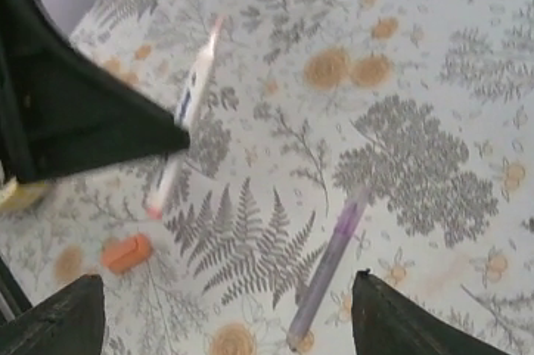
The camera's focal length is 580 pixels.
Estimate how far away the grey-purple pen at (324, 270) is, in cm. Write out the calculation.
Actual size: about 12.4 cm
Edges: (289, 346), (363, 187)
Apparent size = sqrt((363 - 289)^2 + (346 - 187)^2) = 175 px
Depth = focal length * actual size / apparent size = 580 * 12.4 / 175 = 41.1 cm
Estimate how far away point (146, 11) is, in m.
0.649
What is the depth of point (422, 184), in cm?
39.2
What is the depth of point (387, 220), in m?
0.396
